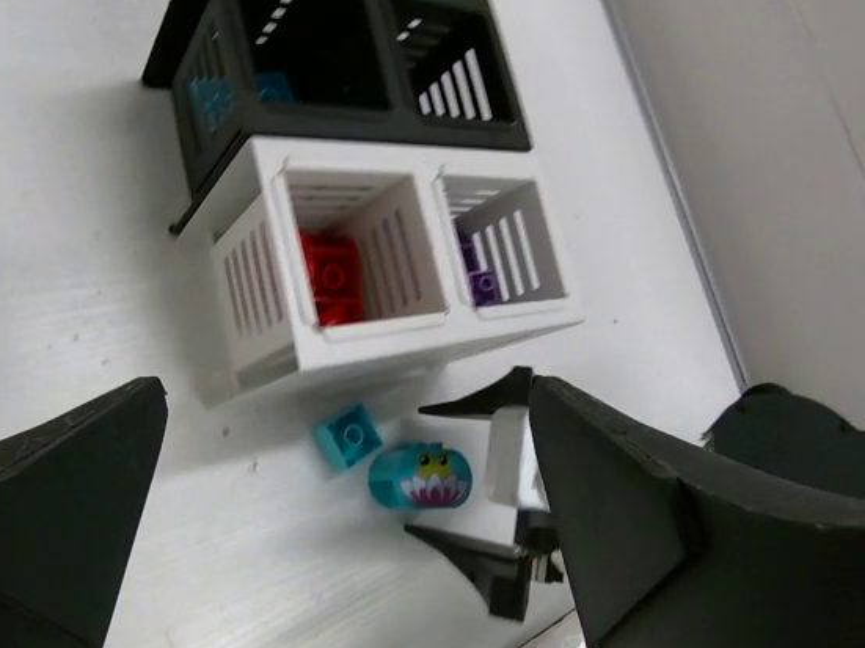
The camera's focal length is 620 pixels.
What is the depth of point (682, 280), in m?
0.662
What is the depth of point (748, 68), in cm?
68.1
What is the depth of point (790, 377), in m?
0.703
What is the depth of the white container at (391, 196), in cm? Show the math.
Physical size ≈ 20.2 cm
Edge pixels: (212, 273), (556, 229)
Apparent size = √((556 − 212)² + (273 − 229)²) = 347 px
Depth = focal length × physical size / apparent size = 620 × 20.2 / 347 = 36.1 cm
